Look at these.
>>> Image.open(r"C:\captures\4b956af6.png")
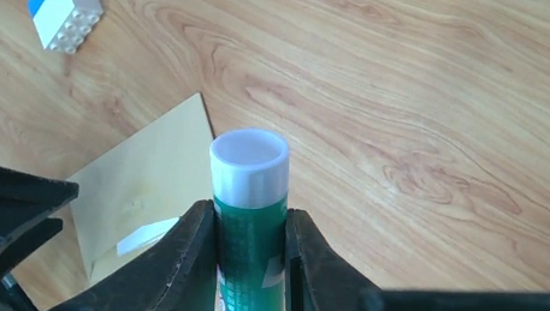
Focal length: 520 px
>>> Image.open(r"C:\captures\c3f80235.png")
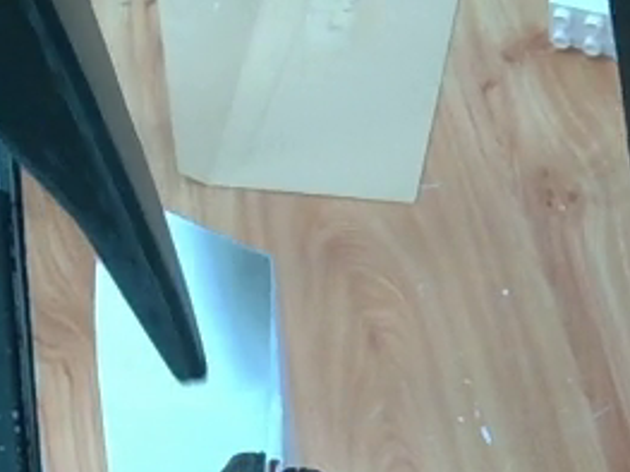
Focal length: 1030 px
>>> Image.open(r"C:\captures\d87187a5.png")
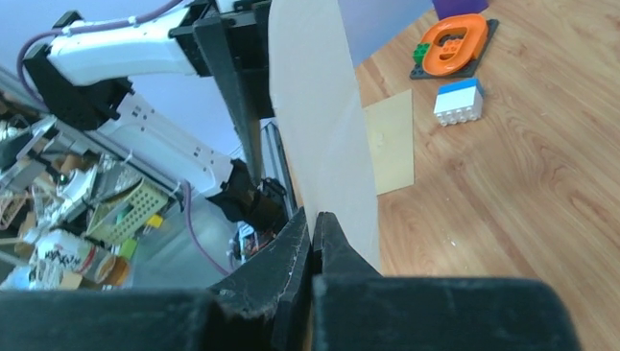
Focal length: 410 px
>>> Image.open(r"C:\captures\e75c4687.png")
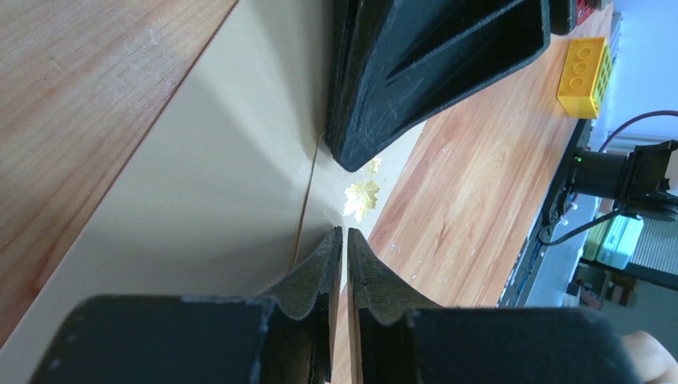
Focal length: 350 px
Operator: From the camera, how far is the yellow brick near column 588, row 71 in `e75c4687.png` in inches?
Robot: 14.3 inches.
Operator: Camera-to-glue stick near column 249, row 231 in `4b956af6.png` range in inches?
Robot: 5.1 inches.
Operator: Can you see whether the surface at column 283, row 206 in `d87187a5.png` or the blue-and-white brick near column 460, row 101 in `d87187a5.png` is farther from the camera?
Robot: The surface at column 283, row 206 in `d87187a5.png`.
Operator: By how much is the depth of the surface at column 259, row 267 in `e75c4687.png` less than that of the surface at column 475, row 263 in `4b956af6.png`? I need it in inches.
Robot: 6.5 inches.
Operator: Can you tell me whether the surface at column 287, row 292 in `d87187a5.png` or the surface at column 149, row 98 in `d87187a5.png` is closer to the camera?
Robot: The surface at column 287, row 292 in `d87187a5.png`.
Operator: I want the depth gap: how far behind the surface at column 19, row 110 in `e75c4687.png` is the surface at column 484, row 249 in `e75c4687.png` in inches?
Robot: 9.6 inches.
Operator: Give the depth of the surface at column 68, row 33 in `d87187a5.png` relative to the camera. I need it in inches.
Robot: 19.3 inches.
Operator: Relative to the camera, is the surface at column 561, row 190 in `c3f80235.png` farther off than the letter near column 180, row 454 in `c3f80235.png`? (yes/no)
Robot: Yes.
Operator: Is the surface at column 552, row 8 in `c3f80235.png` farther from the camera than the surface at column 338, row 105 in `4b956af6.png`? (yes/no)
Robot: Yes.
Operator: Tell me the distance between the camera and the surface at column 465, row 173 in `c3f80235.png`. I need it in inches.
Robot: 20.4 inches.
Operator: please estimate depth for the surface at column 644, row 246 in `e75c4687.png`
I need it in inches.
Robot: 142.2 inches.
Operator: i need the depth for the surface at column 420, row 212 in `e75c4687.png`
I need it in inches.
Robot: 8.3 inches.
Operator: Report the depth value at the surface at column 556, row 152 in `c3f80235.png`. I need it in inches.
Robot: 20.2 inches.
